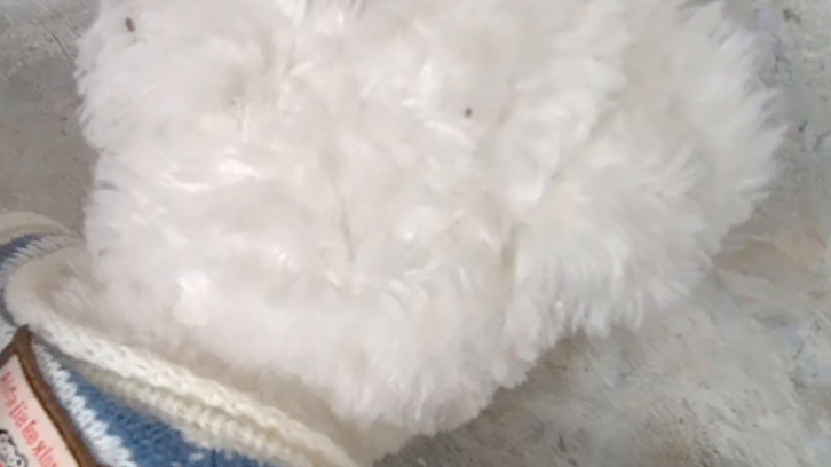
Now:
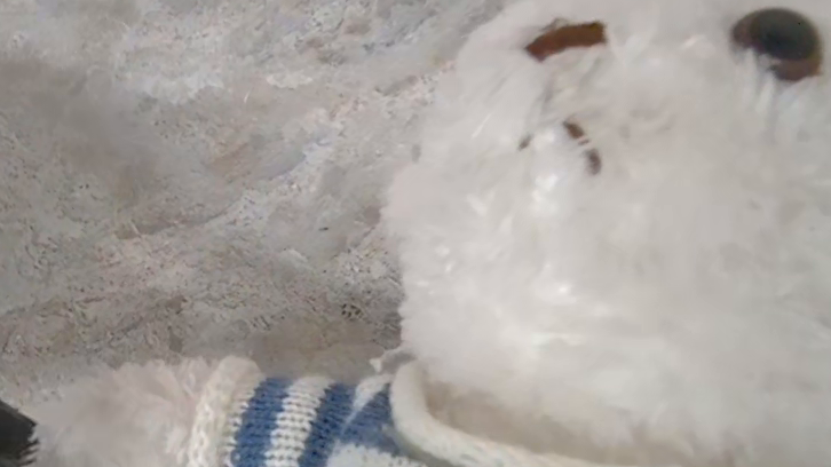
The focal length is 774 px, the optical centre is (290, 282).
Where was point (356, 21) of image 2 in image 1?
out of view
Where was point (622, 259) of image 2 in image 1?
moved
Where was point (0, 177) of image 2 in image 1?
out of view
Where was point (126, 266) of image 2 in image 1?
out of view
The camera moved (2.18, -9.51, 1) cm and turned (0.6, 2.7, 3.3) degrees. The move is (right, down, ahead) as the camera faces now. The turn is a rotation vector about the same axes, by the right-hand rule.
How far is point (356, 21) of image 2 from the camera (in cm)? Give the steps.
In image 1: out of view, so can't triangulate
Depth by eye: about 27.9 cm
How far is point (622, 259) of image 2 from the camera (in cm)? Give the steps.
In image 1: it moved, so can't triangulate
Depth by eye: about 12.8 cm
